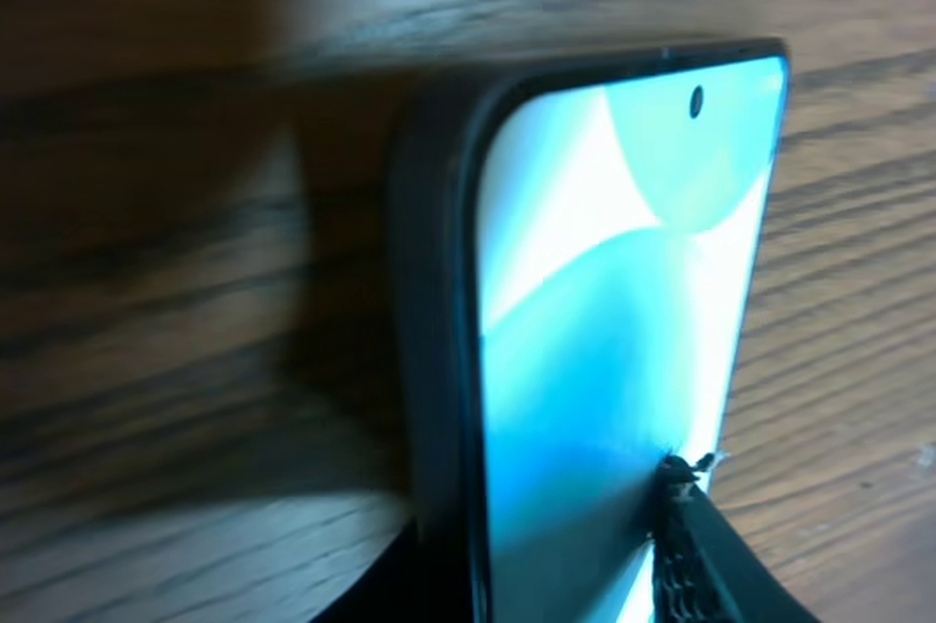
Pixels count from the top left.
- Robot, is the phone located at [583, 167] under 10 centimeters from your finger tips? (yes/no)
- yes
